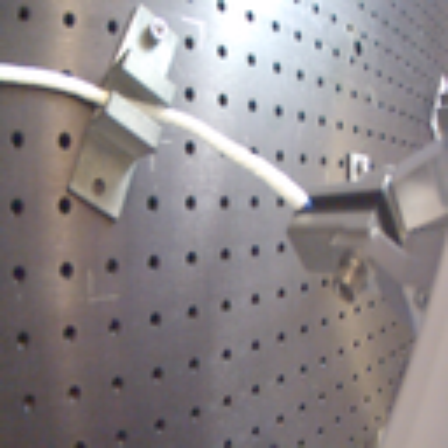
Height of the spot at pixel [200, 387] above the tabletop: 0.0 cm.
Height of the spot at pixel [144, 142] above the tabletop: 2.6 cm.
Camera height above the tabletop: 18.2 cm.
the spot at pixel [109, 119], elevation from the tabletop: 2.4 cm.
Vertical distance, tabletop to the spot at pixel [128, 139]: 1.9 cm.
